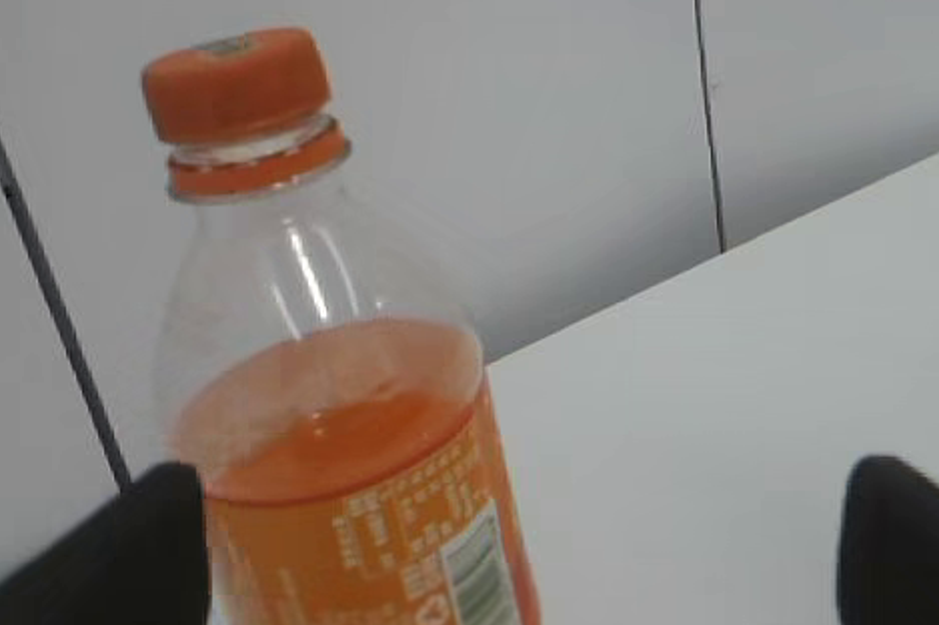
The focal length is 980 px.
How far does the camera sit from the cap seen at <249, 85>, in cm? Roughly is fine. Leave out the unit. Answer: 16
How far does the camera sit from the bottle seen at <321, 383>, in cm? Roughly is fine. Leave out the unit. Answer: 17
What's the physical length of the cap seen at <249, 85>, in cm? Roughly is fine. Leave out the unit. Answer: 3
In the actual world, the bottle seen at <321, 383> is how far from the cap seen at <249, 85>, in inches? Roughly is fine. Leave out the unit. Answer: 2
